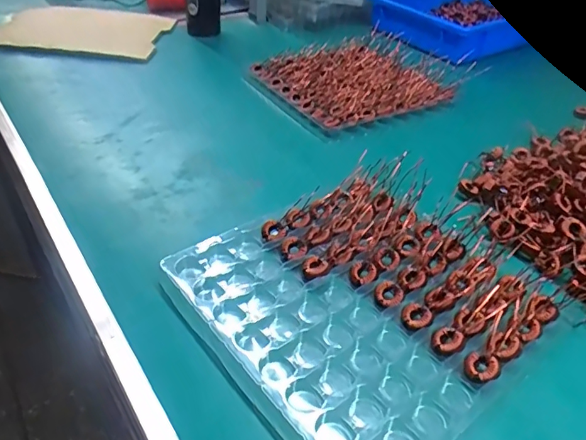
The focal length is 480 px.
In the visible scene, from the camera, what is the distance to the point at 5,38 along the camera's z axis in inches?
38.41

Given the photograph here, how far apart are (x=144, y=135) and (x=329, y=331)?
0.419 meters

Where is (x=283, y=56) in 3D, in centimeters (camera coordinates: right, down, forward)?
(-1.9, -31.7, 92.7)

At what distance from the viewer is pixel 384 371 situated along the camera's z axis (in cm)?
39.7

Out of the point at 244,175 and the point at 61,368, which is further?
the point at 61,368

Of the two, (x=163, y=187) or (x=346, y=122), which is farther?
(x=346, y=122)

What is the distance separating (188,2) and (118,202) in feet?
2.286

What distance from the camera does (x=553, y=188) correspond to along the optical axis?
0.575 m

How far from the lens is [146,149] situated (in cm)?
66.6

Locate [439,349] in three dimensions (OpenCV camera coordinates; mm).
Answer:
(127, 112, 414)

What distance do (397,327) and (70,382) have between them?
1179 millimetres

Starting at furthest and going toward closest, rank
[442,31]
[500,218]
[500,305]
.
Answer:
[442,31], [500,218], [500,305]

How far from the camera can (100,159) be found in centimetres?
63.5

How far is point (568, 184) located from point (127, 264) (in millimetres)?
527

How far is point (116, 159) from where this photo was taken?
0.654 meters

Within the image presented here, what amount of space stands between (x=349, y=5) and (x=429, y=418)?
108.7 centimetres

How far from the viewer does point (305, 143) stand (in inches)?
27.95

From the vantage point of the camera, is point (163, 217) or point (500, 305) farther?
point (163, 217)

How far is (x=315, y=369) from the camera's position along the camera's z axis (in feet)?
1.297

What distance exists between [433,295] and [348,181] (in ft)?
0.599

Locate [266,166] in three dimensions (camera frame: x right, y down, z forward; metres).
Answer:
(-0.035, -0.071, 0.643)

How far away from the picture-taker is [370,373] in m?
0.400

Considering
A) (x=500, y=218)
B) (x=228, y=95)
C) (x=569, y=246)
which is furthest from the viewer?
(x=228, y=95)
